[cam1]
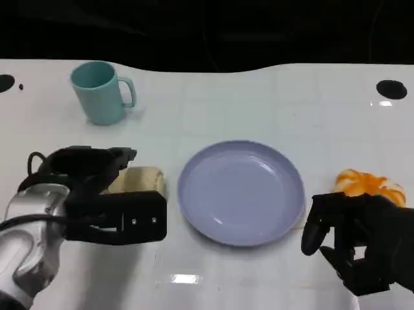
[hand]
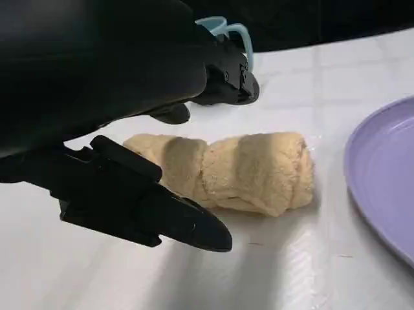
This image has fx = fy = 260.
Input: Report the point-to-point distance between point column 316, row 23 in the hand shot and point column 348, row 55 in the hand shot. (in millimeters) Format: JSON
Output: {"answer_mm": 371}
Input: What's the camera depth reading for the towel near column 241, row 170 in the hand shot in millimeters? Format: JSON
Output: {"answer_mm": 177}
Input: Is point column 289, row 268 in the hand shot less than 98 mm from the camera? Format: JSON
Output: {"answer": false}
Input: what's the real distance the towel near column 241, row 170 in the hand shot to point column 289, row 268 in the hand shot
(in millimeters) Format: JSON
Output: {"answer_mm": 73}
